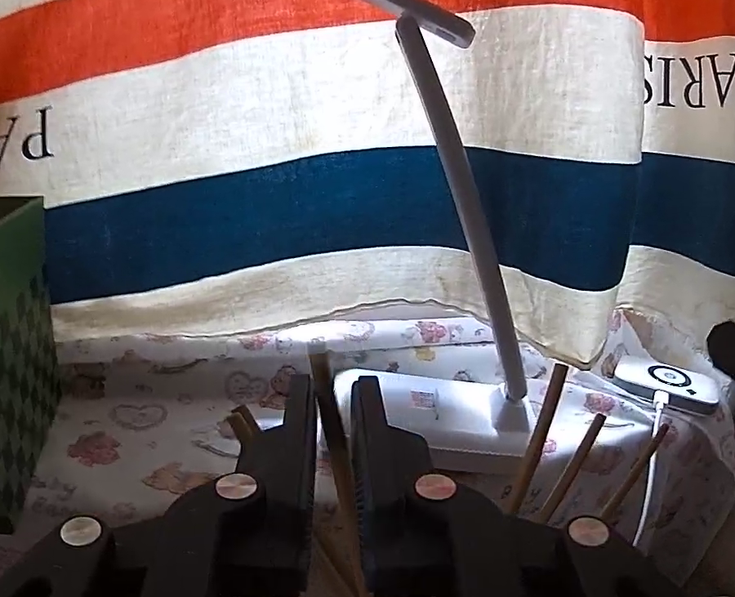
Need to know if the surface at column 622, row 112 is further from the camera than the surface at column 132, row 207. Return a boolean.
false
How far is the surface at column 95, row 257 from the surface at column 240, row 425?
6.0 inches or so.
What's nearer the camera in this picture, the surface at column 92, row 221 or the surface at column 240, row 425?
That's the surface at column 240, row 425.
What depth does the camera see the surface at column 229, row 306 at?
I'd say 12.3 inches.
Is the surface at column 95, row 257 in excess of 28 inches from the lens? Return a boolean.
false
